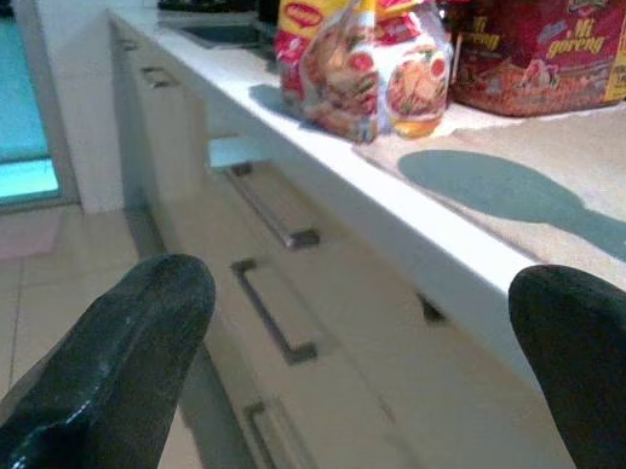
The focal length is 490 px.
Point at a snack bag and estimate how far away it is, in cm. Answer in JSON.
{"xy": [362, 47], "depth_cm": 34.2}
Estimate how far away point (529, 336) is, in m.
0.097
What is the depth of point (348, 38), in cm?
35.0
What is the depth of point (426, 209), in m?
0.280
